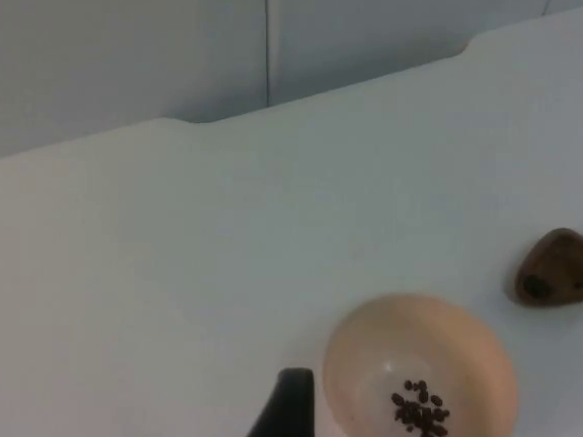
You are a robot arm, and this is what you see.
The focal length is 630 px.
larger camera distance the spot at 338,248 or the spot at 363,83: the spot at 363,83
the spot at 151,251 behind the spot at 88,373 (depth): 3 in
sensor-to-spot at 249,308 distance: 22 in
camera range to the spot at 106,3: 23 in
